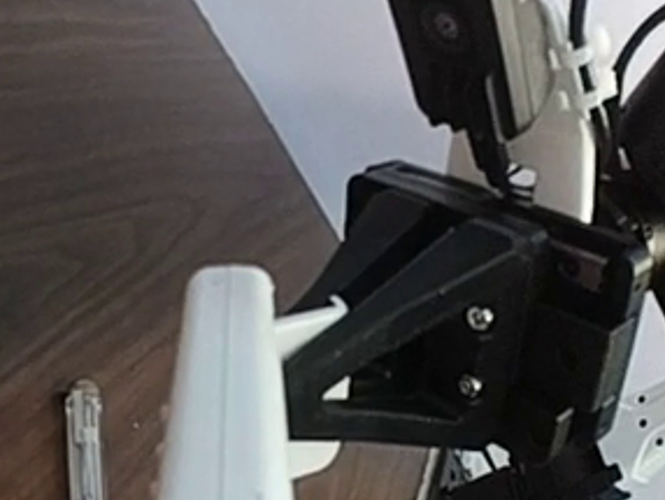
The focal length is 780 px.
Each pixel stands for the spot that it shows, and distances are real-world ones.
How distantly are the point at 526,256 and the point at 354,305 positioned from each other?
0.047 meters

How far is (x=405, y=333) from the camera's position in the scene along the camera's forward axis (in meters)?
0.191

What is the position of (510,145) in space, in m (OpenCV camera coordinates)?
(0.050, -0.029, 0.216)

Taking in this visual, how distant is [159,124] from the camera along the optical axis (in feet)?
1.673

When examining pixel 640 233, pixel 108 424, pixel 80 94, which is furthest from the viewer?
pixel 80 94

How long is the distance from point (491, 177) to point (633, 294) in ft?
0.173

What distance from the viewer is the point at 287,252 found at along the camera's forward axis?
0.600 meters

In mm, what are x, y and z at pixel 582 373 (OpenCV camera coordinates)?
(72, 34, 214)

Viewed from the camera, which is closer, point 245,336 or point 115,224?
point 245,336

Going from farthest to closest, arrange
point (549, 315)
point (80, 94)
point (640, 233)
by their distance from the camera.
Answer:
point (80, 94)
point (640, 233)
point (549, 315)

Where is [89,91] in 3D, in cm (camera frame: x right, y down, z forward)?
(-14.5, -9.6, 44.9)

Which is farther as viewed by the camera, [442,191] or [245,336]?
[442,191]

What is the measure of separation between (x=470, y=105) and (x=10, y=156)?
0.235 meters

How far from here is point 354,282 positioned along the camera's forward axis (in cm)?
20.4

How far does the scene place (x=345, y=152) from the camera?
0.776 metres

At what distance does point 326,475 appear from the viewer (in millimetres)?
474

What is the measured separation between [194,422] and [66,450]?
216 millimetres

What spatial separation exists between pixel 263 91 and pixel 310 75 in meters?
0.052

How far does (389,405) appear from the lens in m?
0.206

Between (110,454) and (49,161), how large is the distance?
0.155 meters

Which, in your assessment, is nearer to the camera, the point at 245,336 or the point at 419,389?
the point at 245,336

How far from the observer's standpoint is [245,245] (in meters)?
0.537

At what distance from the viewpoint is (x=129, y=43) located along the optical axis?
53.7 cm
